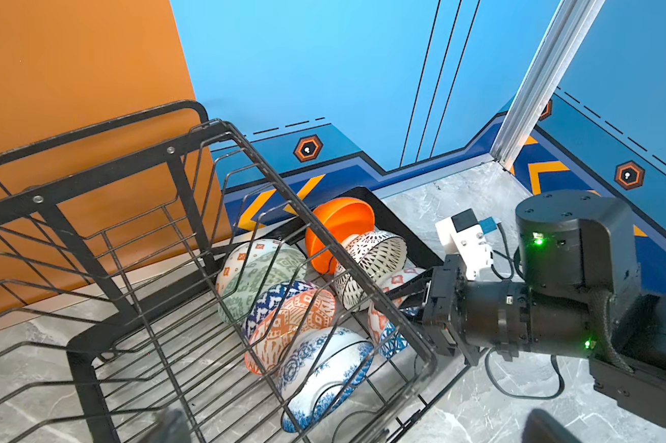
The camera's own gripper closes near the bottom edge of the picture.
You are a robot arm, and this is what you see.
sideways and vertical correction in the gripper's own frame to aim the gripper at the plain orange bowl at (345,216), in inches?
Left 0.5 in, then down 4.0 in
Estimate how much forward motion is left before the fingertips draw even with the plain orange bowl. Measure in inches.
14.7 in
